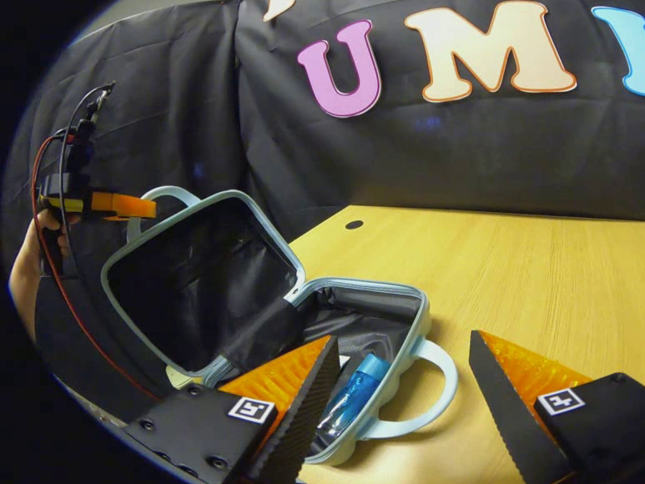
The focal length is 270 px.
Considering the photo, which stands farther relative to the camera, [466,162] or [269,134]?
[269,134]

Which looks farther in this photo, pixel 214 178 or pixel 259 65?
pixel 214 178

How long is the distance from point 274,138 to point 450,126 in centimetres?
59.9

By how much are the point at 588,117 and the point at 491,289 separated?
1.571ft

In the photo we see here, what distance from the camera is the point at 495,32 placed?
316 mm

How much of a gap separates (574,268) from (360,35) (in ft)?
2.552

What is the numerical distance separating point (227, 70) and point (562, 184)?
1183 millimetres

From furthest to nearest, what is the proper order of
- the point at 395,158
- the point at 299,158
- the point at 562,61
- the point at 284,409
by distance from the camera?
the point at 299,158 → the point at 395,158 → the point at 562,61 → the point at 284,409

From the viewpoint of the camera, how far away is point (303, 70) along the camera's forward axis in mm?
658

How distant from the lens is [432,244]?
1.790 ft

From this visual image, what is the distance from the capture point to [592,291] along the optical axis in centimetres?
25.4

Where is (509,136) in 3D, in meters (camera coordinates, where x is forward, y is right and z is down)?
(0.437, 0.395, -0.268)

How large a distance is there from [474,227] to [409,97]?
393mm

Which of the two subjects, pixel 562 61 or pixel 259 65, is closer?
pixel 562 61

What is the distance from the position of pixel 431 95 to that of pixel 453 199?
12.02 inches

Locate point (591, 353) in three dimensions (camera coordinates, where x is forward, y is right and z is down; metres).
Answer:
(0.180, 0.319, 0.179)

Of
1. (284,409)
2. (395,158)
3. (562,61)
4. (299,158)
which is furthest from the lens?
(299,158)

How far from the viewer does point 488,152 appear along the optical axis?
0.489 m

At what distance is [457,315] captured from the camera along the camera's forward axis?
35.2 centimetres

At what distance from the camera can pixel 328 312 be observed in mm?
474

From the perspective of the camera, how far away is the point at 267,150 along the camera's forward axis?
0.923 m

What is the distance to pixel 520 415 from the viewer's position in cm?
5.6

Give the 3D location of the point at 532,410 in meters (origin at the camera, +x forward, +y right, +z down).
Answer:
(0.053, 0.064, 0.071)
